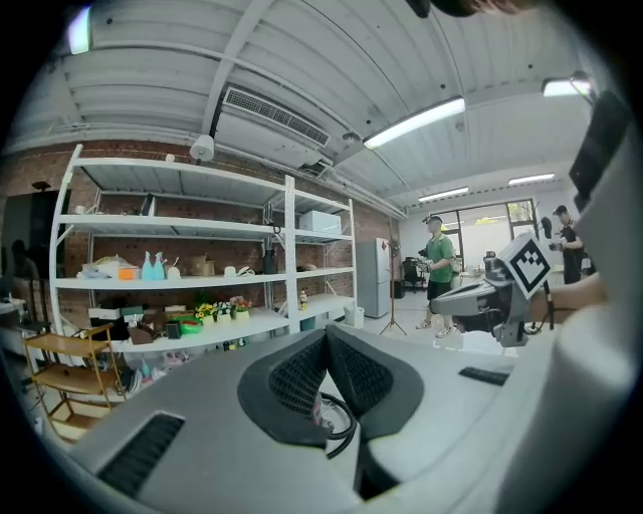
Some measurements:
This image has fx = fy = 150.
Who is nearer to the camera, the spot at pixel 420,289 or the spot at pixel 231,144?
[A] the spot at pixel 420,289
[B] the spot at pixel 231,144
[B] the spot at pixel 231,144
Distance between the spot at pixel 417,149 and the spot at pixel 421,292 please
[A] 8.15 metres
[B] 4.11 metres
[B] 4.11 metres
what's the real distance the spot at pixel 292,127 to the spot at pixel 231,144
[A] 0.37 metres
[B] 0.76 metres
[B] 0.76 metres
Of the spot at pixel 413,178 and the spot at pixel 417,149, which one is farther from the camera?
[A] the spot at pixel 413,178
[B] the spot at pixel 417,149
[A] the spot at pixel 413,178
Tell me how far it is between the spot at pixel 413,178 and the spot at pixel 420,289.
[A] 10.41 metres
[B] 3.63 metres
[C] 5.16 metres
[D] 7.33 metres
[B] 3.63 metres
